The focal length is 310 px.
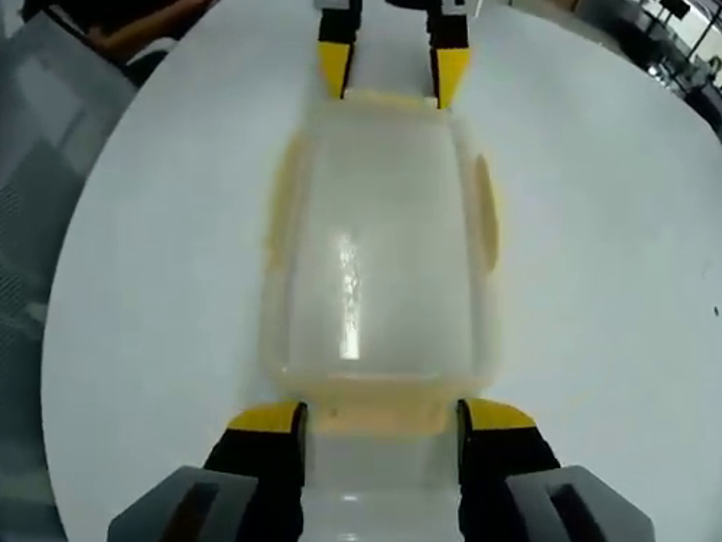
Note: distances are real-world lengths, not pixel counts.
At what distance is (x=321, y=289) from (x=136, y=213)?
0.14 m

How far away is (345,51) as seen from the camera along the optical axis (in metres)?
0.15

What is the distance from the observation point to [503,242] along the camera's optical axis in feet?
0.52

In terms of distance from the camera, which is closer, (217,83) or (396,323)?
(396,323)

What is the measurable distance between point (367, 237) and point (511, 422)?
0.11 meters

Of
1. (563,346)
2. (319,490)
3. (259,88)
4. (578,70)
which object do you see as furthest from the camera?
(578,70)

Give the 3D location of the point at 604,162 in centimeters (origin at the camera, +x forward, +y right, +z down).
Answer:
(19.2, 21.2, -9.3)

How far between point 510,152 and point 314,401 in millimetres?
196

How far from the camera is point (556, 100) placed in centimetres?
21.6

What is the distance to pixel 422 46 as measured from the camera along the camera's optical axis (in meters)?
0.23

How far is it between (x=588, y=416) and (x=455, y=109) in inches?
8.87

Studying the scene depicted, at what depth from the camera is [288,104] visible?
189 millimetres

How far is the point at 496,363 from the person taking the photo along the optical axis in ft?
0.45

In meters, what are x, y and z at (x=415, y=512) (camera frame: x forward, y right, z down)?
(0.110, 0.023, 0.115)

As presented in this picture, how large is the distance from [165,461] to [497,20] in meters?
0.54

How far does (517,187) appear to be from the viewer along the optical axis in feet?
0.57

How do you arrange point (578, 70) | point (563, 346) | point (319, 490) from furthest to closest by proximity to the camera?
point (578, 70) > point (563, 346) > point (319, 490)

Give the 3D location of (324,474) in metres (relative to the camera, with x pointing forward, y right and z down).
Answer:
(0.116, -0.018, 0.093)

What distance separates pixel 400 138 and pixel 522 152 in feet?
0.29

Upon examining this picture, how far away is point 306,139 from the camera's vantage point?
177 millimetres

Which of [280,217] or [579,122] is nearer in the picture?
[280,217]

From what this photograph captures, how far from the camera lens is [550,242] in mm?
161

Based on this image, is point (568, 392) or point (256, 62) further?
point (256, 62)
